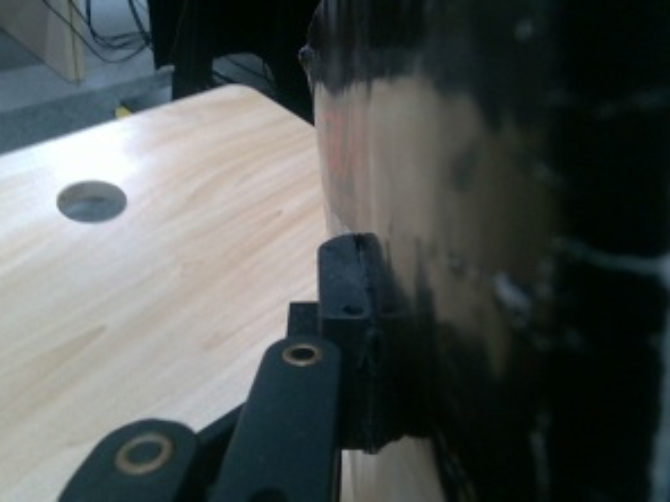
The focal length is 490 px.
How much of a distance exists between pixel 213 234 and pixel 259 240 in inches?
1.40

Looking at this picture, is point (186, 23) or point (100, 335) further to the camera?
point (186, 23)

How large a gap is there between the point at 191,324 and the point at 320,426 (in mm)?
277

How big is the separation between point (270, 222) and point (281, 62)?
3.939 ft

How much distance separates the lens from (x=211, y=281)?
350mm

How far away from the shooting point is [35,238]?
0.334 meters

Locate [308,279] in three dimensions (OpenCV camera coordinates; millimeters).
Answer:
(-20, 22, 376)

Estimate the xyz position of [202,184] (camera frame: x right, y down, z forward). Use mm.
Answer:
(-114, -58, 420)

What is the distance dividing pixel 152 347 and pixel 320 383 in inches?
10.26

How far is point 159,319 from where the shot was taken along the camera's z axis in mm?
315

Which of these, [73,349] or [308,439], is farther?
[73,349]

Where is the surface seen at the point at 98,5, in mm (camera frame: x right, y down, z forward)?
(-757, -786, 1533)

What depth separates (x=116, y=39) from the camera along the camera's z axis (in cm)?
162.3

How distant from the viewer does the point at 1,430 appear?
9.63 inches

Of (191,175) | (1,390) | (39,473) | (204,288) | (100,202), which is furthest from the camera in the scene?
(191,175)

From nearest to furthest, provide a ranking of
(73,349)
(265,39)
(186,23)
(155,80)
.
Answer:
(73,349), (186,23), (265,39), (155,80)

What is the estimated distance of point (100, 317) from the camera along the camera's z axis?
0.305 metres

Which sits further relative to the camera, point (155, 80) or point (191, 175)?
point (155, 80)

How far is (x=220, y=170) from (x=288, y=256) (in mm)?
115

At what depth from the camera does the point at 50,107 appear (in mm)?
1362

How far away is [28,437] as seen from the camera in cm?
24.6

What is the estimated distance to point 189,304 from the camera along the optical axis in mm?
330

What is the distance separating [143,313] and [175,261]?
0.051 metres
